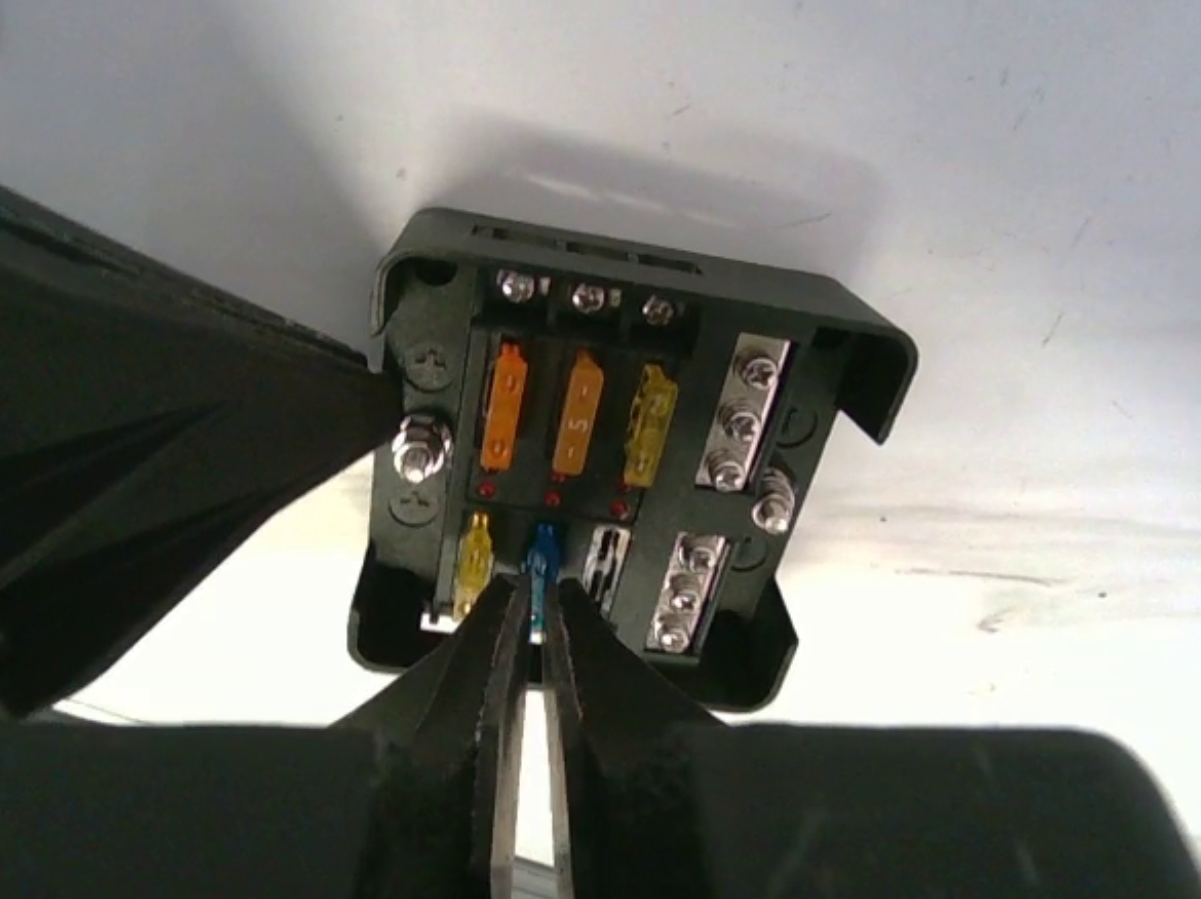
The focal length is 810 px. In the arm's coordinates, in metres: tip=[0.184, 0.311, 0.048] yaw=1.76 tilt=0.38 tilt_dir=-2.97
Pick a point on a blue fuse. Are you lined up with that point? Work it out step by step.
Blue fuse: at (547, 553)
Where the gripper would land: (520, 561)
Gap right in the picture ≈ 0.005 m
Gap up in the picture ≈ 0.001 m
Picture right, in the arm's axes = (cos(yaw), sin(yaw)) = (cos(1.76), sin(1.76)) = (-0.188, 0.982)
Picture up, in the arm's axes = (-sin(yaw), cos(yaw)) = (-0.982, -0.188)
Move = gap right × picture right + gap up × picture up = 0.005 × (-0.188, 0.982) + 0.001 × (-0.982, -0.188) = (-0.002, 0.005) m
Target = tip + move = (0.184, 0.311) + (-0.002, 0.005) = (0.182, 0.316) m
Distance to move = √((-0.002)² + 0.005²) = 0.005 m
Lined up (within 0.02 m)? 0.005 < 0.02, so yes
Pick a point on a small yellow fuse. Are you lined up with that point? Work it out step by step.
Small yellow fuse: at (655, 399)
Where the gripper would land: (520, 561)
Gap right in the picture ≈ 0.025 m
Gap up in the picture ≈ 0.034 m
Picture right, in the arm's axes = (cos(yaw), sin(yaw)) = (cos(1.76), sin(1.76)) = (-0.188, 0.982)
Picture up, in the arm's axes = (-sin(yaw), cos(yaw)) = (-0.982, -0.188)
Move = gap right × picture right + gap up × picture up = 0.025 × (-0.188, 0.982) + 0.034 × (-0.982, -0.188) = (-0.038, 0.018) m
Target = tip + move = (0.184, 0.311) + (-0.038, 0.018) = (0.146, 0.329) m
Distance to move = √((-0.038)² + 0.018²) = 0.042 m
Lined up (within 0.02 m)? 0.042 ≥ 0.02, so no
